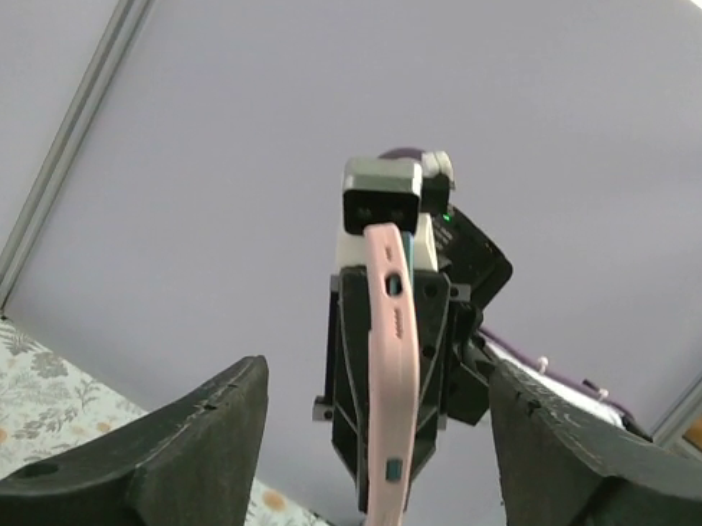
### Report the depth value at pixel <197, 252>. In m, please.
Maybe 0.915 metres.

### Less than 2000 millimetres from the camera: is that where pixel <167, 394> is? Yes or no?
yes

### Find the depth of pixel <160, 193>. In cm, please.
Estimated at 90.8 centimetres.

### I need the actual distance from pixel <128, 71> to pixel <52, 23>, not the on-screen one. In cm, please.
roughly 13.0 centimetres

